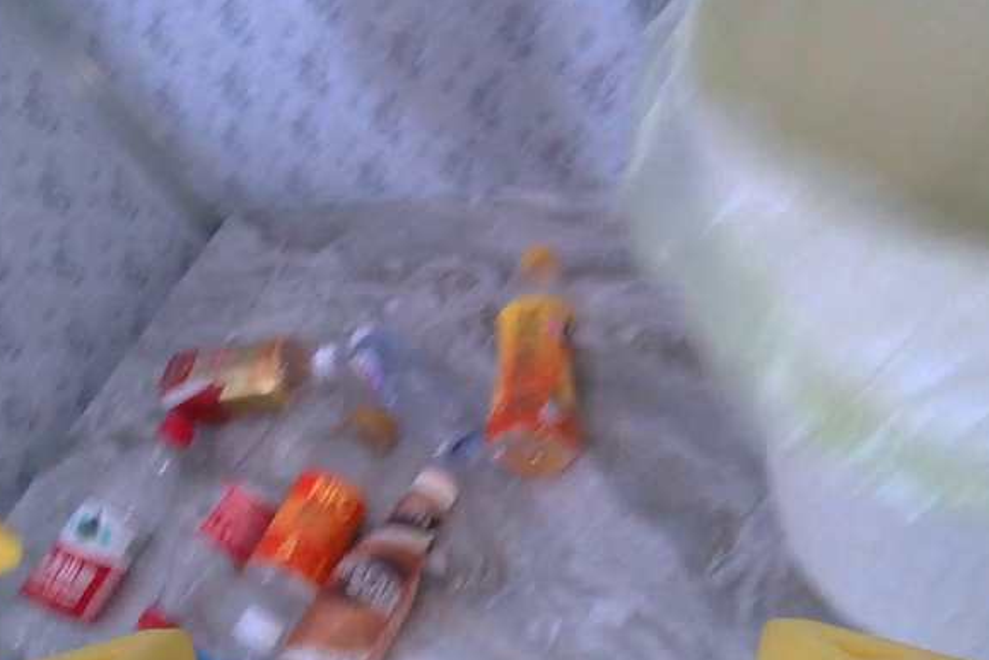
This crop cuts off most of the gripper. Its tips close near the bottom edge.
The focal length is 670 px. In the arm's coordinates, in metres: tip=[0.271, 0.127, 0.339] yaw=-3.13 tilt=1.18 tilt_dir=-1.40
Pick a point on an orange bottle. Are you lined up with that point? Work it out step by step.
Orange bottle: at (533, 387)
Going straight down, the gripper lands: below the picture
Gap right in the picture ≈ -0.048 m
Gap up in the picture ≈ 0.278 m
Picture right, in the arm's axes = (cos(yaw), sin(yaw)) = (cos(-3.13), sin(-3.13)) = (-1.000, -0.012)
Picture up, in the arm's axes = (-sin(yaw), cos(yaw)) = (0.012, -1.000)
Move = gap right · picture right + gap up · picture up = -0.048 · (-1.000, -0.012) + 0.278 · (0.012, -1.000) = (0.051, -0.277) m
Goal = tip + move = (0.271, 0.127) + (0.051, -0.277) = (0.322, -0.150) m
Length of the move = √(0.051² + (-0.277)²) = 0.282 m
Lined up (within 0.02 m)? 0.282 ≥ 0.02, so no
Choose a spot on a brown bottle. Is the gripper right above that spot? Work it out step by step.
Brown bottle: at (373, 583)
Going straight down, the gripper lands: below the picture
Gap right in the picture ≈ -0.169 m
Gap up in the picture ≈ 0.160 m
Picture right, in the arm's axes = (cos(yaw), sin(yaw)) = (cos(-3.13), sin(-3.13)) = (-1.000, -0.012)
Picture up, in the arm's axes = (-sin(yaw), cos(yaw)) = (0.012, -1.000)
Move = gap right · picture right + gap up · picture up = -0.169 · (-1.000, -0.012) + 0.160 · (0.012, -1.000) = (0.171, -0.158) m
Goal = tip + move = (0.271, 0.127) + (0.171, -0.158) = (0.442, -0.031) m
Length of the move = √(0.171² + (-0.158)²) = 0.233 m
Lined up (within 0.02 m)? 0.233 ≥ 0.02, so no
